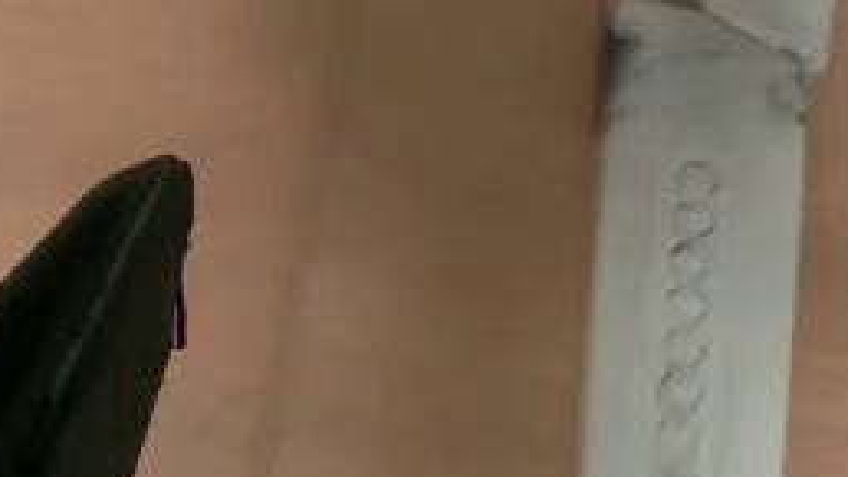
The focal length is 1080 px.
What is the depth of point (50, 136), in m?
0.262
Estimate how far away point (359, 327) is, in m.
0.255
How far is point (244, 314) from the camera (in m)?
0.255
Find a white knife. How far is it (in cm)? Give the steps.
Location: (714, 64)
Opposite edges: (601, 182), (800, 211)
Span in the image = sqrt((800 - 601)**2 + (211 - 182)**2) = 201 px
Actual span ~ 4.7 cm
Depth = focal length * actual span / span in the image = 1080 * 4.7 / 201 = 25.3 cm
